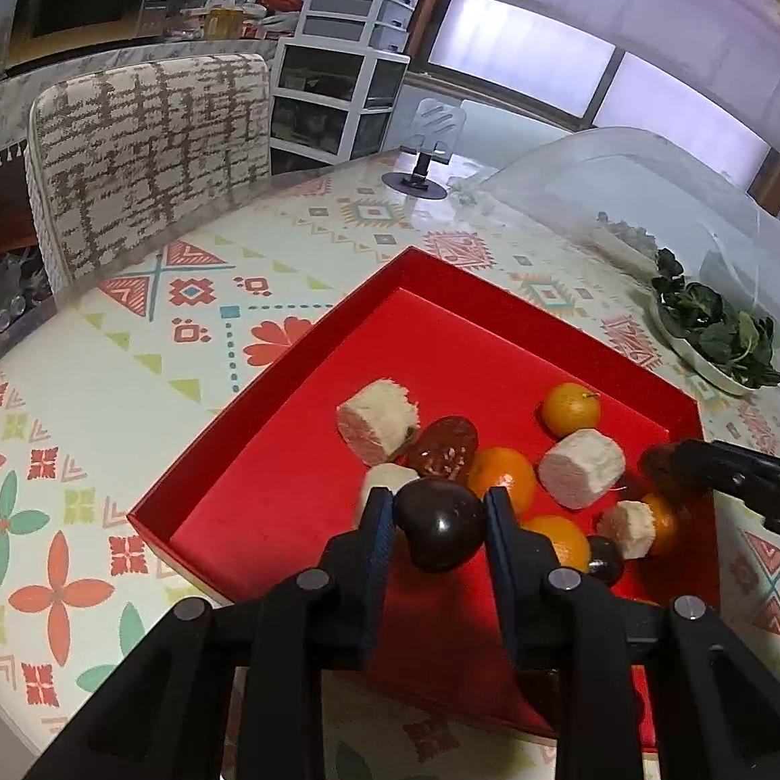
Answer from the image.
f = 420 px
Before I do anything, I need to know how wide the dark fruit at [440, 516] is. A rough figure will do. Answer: I'd estimate 2 centimetres.
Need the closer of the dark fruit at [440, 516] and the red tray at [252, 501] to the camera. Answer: The dark fruit, it seems.
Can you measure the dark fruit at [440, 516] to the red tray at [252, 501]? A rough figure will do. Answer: ~9 centimetres
